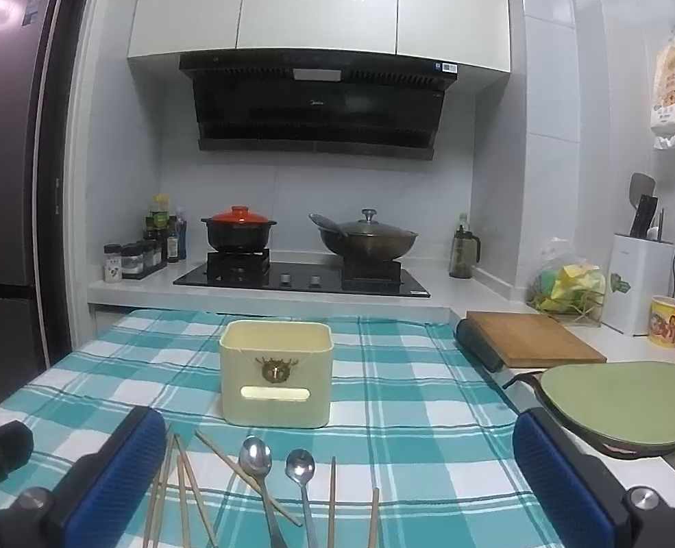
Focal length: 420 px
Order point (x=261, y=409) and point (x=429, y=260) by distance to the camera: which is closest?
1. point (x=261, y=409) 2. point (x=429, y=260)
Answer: 1.
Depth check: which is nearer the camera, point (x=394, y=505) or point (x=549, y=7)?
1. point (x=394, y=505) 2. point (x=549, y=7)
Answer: 1.
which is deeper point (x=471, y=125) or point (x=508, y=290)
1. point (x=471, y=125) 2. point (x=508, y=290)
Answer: 1.
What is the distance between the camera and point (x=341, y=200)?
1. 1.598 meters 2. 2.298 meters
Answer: 1.
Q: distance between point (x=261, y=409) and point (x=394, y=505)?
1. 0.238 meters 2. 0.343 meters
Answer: 1.
